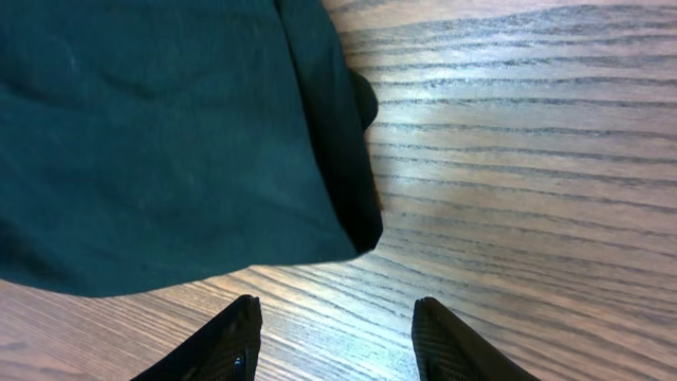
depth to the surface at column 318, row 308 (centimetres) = 19.4
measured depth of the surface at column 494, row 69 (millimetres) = 148
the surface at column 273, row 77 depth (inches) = 6.7
